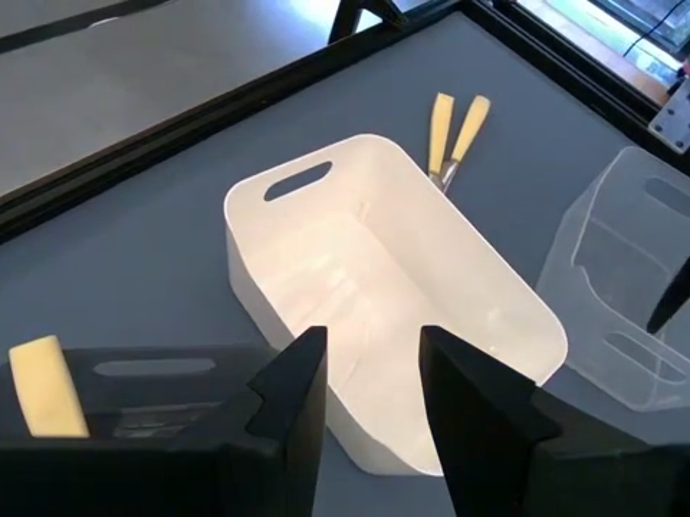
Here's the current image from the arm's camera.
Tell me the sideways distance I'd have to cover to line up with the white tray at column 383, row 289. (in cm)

3.0 to the right

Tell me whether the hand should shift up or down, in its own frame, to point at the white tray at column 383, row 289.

down

